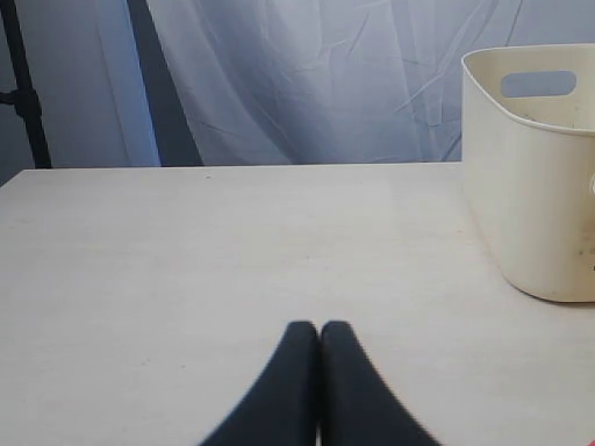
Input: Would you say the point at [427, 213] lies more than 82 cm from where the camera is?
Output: nope
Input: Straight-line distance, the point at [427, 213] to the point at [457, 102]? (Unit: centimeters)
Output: 27.7 cm
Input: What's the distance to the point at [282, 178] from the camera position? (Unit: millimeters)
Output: 666 mm
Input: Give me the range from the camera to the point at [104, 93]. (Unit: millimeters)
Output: 1107 mm
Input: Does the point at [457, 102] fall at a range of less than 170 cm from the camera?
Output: yep
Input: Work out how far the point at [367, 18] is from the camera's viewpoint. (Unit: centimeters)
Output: 74.5 cm
